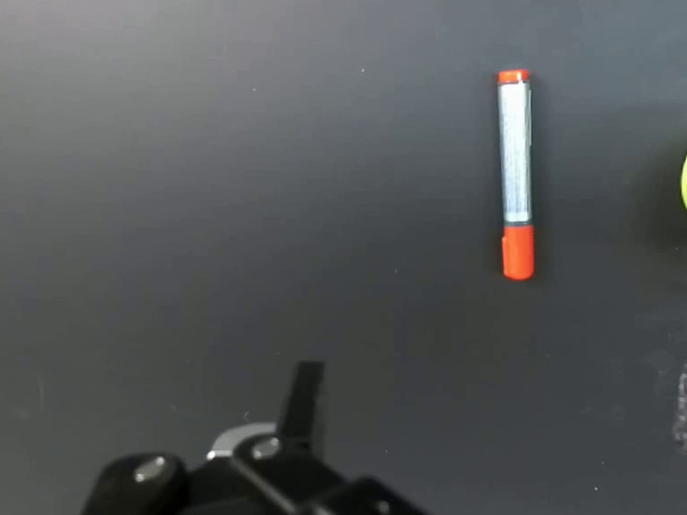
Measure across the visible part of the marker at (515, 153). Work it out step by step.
Real size ≈ 12.8 cm
Opposite edges: (513, 69), (518, 279)
Apparent size = √((518 − 513)² + (279 − 69)²) = 210 px
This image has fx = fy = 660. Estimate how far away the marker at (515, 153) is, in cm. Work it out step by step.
Depth = focal length × real size ÷ apparent size = 660 × 12.8 ÷ 210 = 40.2 cm
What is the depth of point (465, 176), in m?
0.422
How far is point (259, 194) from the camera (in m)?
0.443
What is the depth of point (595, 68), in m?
0.390
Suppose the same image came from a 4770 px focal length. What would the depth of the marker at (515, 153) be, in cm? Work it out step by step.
Depth = focal length × real size ÷ apparent size = 4770 × 12.8 ÷ 210 = 290.7 cm
